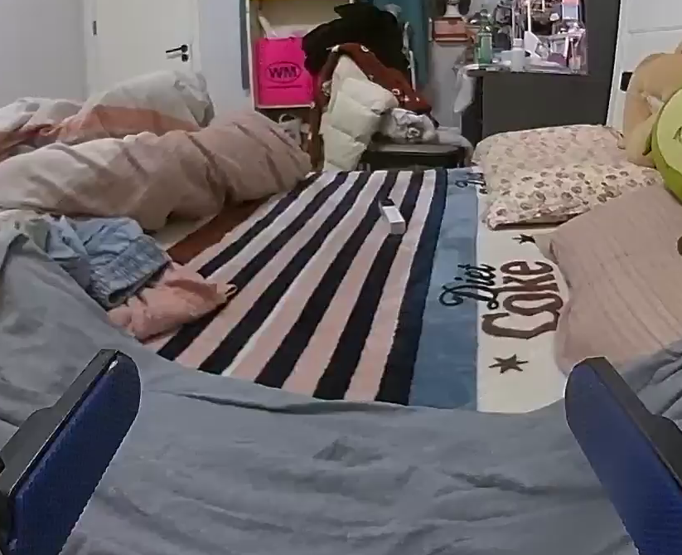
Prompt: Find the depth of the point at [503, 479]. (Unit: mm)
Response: Roughly 319 mm.

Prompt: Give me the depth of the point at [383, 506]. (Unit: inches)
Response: Roughly 13.2 in.

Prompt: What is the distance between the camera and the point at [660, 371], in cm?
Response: Roughly 33.4 cm.

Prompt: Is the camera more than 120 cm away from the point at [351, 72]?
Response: Yes.

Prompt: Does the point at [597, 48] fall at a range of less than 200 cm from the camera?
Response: Yes.

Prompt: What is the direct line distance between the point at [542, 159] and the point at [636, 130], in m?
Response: Roughly 0.248 m.

